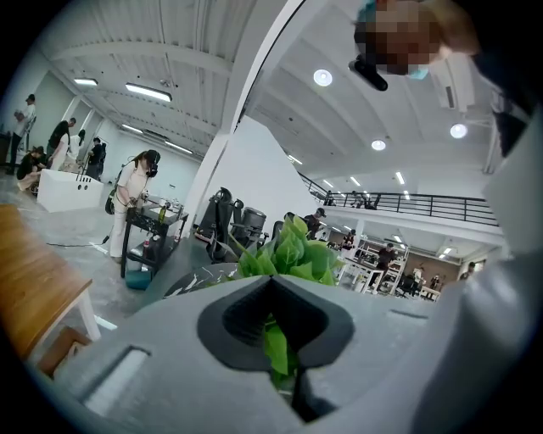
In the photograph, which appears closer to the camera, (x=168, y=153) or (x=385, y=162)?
(x=168, y=153)

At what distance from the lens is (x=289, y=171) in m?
4.17

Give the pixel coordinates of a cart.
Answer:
(140, 234)

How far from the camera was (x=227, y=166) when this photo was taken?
3212mm

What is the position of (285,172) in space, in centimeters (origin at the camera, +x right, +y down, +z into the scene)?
(45.3, -141.6, 408.3)

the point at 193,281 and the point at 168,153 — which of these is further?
the point at 168,153

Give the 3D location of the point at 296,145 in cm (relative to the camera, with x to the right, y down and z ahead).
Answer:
(148.3, -420.3, 704.4)

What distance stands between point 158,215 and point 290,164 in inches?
155.97

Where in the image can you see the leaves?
(288, 253)

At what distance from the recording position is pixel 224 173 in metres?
3.19

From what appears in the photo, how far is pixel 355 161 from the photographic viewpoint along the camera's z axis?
585.3cm

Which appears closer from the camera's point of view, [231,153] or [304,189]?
[231,153]

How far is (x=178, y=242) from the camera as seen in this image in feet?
6.34

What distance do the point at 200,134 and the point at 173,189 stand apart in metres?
2.31

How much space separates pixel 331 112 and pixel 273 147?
3.10 meters

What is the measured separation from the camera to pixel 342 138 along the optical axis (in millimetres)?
5173

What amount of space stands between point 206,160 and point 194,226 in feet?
5.74

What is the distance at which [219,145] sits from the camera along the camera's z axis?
236.7cm

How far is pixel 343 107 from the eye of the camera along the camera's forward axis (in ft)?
11.90
